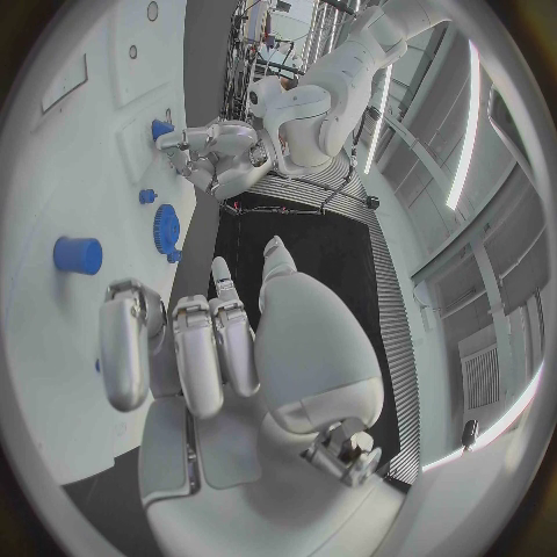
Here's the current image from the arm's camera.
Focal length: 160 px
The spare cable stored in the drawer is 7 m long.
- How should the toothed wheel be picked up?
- Grip gently by its outer edges
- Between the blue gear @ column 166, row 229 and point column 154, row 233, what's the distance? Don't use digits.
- Eighteen millimetres.
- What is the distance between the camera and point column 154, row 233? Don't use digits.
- One hundred seventy-seven millimetres.
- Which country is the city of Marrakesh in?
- Marrakesh is in Morocco.
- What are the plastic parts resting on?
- They are on a smooth white surface.
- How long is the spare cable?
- 7 m long
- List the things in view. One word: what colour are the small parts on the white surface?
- Blue
